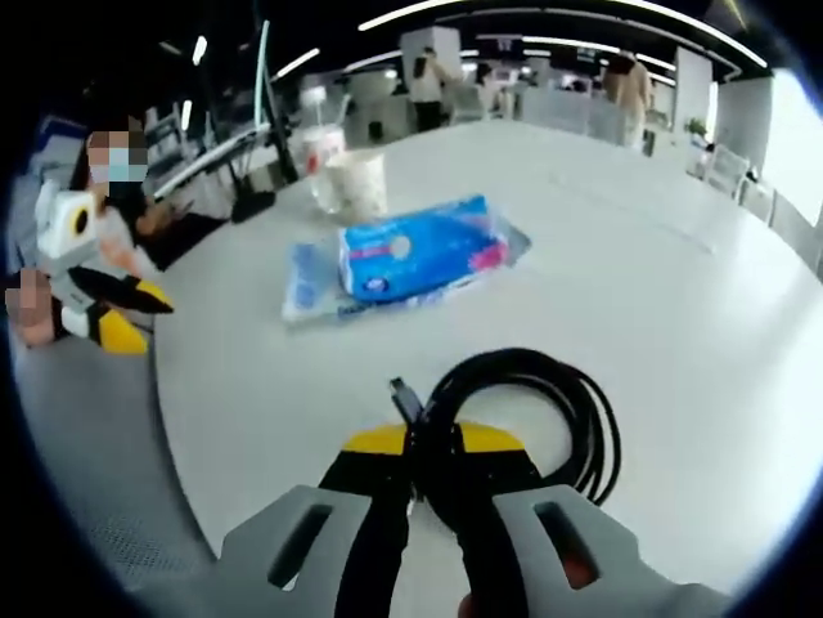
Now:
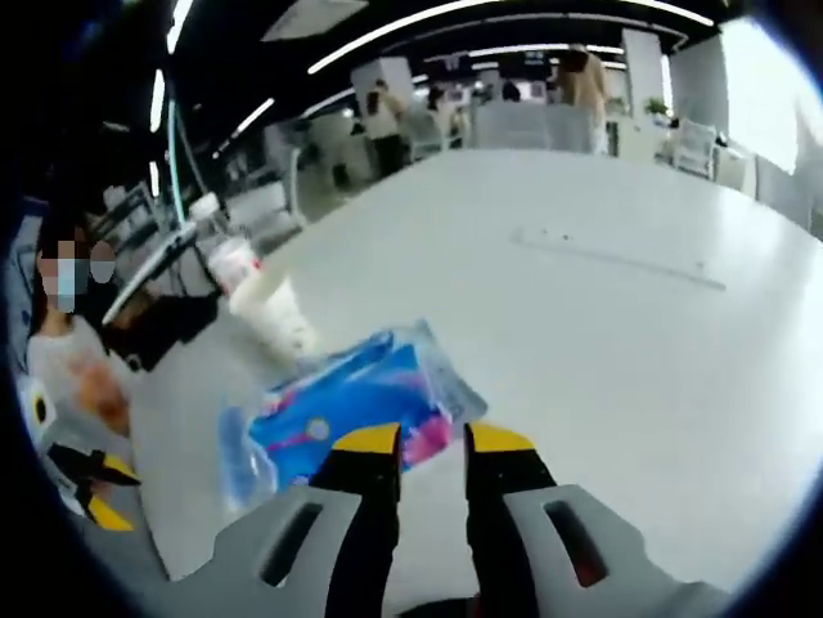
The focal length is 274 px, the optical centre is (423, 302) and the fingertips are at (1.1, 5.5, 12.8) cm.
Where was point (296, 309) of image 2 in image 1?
[382, 179]
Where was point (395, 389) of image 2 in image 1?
[467, 225]
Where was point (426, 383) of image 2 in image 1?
[490, 224]
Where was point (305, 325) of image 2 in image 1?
[384, 194]
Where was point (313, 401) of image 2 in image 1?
[399, 225]
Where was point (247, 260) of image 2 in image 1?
[339, 142]
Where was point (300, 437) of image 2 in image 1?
[383, 249]
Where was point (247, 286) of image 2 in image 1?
[340, 157]
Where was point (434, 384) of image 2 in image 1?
[496, 225]
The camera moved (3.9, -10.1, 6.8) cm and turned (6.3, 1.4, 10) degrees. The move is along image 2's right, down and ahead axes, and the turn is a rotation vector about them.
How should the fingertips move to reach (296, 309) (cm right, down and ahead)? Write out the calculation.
In image 1: (382, 179)
Lens distortion: too large to triangulate
Estimated depth ≈ 22.2 cm
Right of the camera ≈ -11.2 cm
Down from the camera ≈ 0.6 cm
Offset = (right, down, depth) - fingertips = (-11.2, 0.6, 22.2) - (1.1, 5.5, 12.8) = (-12.3, -4.9, 9.4) cm
Between the fingers? no
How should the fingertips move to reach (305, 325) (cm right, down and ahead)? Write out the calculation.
In image 1: (384, 194)
Lens distortion: too large to triangulate
Estimated depth ≈ 23.7 cm
Right of the camera ≈ -11.0 cm
Down from the camera ≈ 2.1 cm
Offset = (right, down, depth) - fingertips = (-11.0, 2.1, 23.7) - (1.1, 5.5, 12.8) = (-12.1, -3.4, 10.9) cm
Between the fingers? no
